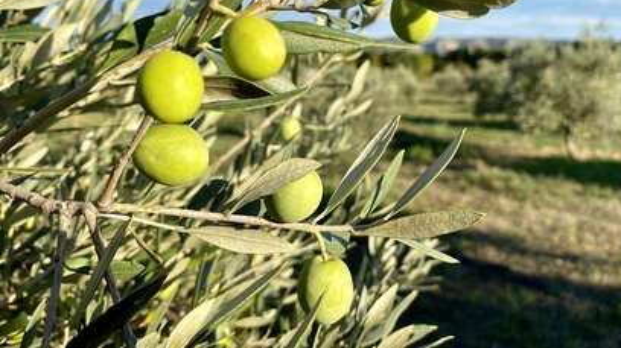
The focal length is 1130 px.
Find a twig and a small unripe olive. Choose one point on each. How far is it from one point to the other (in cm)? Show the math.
Twig: pixel (213, 216), depth ≈ 37.7 cm
Small unripe olive: pixel (172, 155), depth ≈ 35.7 cm
Offset in the image plane ≈ 2.4 cm
Depth offset = 37.7 - 35.7 = 2.0 cm
Distance = sqrt(offset in the image plane^2 + depth offset^2) = sqrt(2.4^2 + 2.0^2) = 3.1 cm
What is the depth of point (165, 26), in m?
0.405
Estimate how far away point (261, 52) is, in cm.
32.7
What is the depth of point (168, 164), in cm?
35.8
